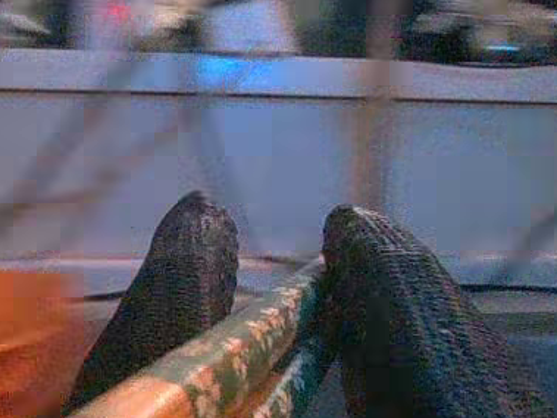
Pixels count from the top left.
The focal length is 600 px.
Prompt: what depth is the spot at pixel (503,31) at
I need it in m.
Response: approximately 0.325 m

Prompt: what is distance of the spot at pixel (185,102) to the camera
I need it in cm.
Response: approximately 52.4 cm

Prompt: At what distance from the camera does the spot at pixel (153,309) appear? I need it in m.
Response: approximately 0.073 m

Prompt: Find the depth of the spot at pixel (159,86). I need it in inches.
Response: approximately 20.2 in

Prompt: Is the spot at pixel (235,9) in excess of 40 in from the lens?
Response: no

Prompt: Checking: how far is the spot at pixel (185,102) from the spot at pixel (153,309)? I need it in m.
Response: approximately 0.468 m

